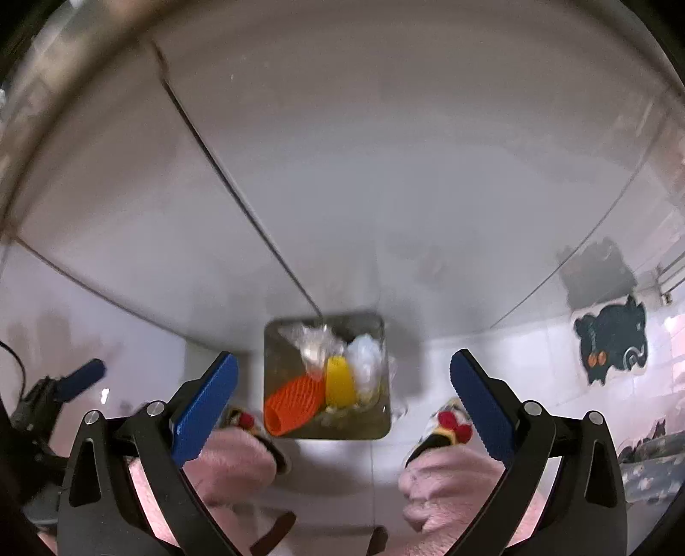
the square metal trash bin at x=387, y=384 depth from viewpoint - 35 centimetres
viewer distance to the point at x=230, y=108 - 11 centimetres
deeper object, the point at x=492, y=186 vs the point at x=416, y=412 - the point at x=416, y=412
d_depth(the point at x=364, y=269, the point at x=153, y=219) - 10 centimetres
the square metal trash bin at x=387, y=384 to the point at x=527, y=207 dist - 29 centimetres
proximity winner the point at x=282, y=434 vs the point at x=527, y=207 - the point at x=527, y=207
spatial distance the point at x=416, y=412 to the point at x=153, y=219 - 69 centimetres
